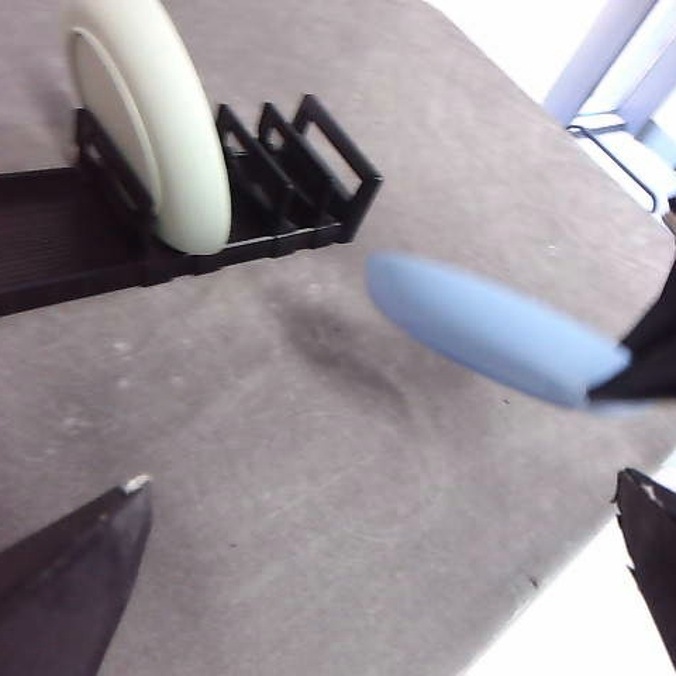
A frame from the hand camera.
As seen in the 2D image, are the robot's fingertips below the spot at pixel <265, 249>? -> Yes.
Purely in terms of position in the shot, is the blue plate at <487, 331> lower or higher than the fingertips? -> Higher.
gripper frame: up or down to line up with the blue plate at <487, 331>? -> Down.
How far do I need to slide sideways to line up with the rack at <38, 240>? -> Left by 9.8 in.
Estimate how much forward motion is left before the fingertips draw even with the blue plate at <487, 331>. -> Around 10.7 in.
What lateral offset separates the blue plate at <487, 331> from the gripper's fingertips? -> Right by 2.5 in.
